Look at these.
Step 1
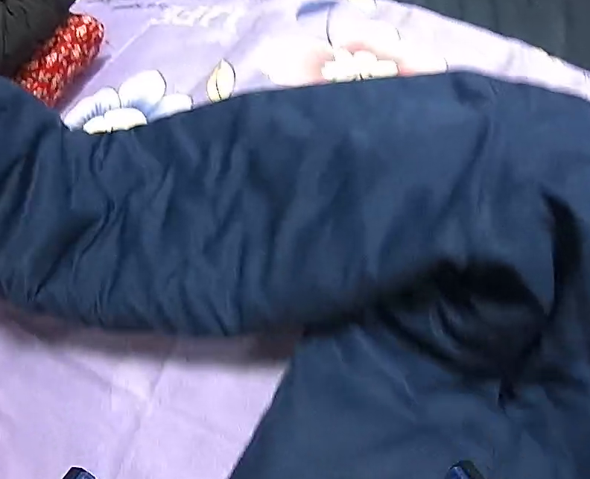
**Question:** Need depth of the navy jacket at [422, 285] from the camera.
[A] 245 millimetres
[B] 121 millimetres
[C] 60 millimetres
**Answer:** [A]

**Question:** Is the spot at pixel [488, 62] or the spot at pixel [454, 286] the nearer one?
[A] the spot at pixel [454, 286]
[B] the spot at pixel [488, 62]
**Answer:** [A]

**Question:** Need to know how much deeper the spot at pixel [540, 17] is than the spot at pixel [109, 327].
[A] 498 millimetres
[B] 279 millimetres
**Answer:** [A]

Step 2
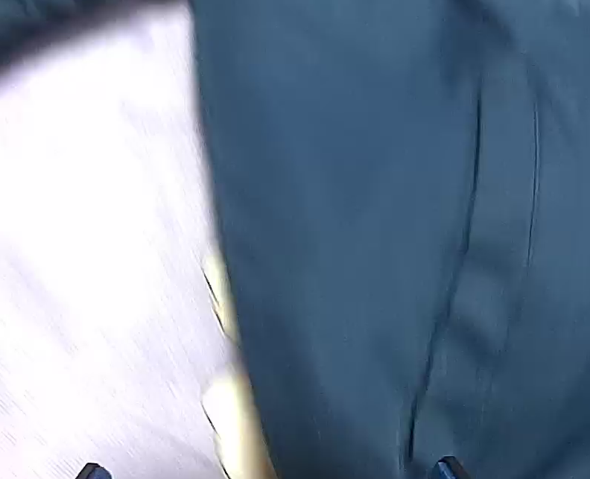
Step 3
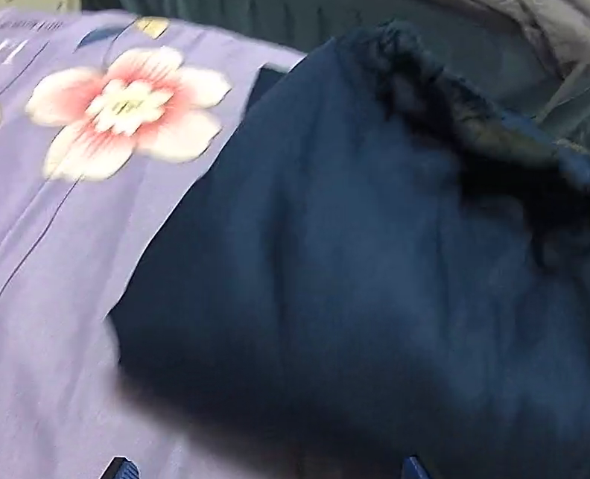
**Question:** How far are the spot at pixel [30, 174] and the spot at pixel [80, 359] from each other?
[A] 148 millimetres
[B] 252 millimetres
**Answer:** [A]

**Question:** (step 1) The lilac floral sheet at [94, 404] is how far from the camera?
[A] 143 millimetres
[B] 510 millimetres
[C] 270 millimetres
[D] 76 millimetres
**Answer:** [C]

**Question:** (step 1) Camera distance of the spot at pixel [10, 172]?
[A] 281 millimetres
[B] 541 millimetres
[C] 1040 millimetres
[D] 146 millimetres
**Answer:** [A]

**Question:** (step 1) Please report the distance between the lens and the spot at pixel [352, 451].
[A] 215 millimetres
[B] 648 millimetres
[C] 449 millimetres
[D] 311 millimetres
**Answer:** [A]

